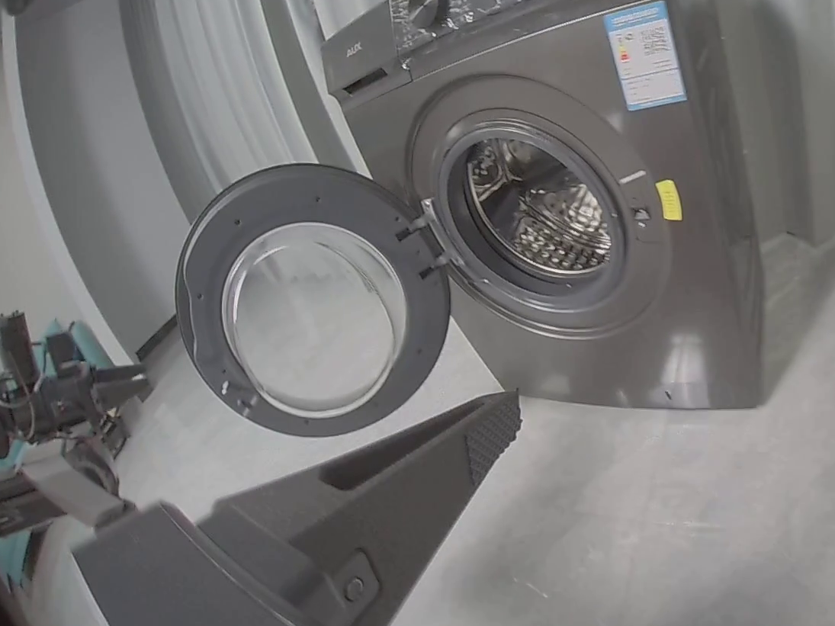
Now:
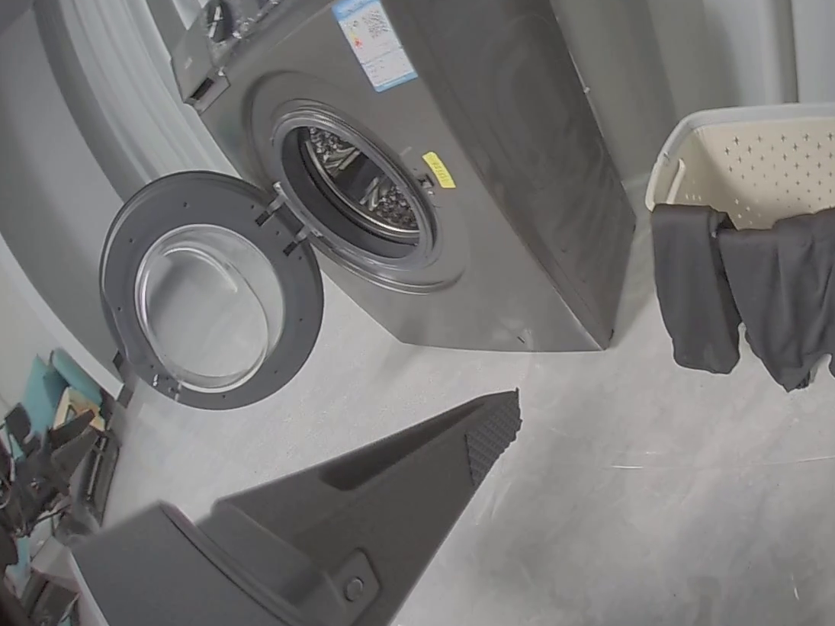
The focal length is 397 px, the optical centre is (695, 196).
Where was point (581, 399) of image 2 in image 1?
[733, 458]
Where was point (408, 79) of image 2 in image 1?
[674, 102]
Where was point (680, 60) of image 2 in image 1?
[820, 133]
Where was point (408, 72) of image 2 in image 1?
[676, 95]
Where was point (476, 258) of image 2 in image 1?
[664, 300]
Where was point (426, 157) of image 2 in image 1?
[660, 185]
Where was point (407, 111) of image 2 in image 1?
[657, 135]
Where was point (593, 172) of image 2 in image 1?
[751, 230]
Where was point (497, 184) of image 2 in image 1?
[723, 221]
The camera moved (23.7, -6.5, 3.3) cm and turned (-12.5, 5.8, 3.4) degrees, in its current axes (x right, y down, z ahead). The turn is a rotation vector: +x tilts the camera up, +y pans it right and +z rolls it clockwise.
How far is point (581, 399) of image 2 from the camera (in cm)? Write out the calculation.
Match in image 1: (733, 458)
Lens distortion: too large to triangulate
Estimated depth ~ 68.5 cm
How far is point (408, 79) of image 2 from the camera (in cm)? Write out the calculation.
Match in image 1: (674, 102)
Lens distortion: too large to triangulate
Estimated depth ~ 36.5 cm
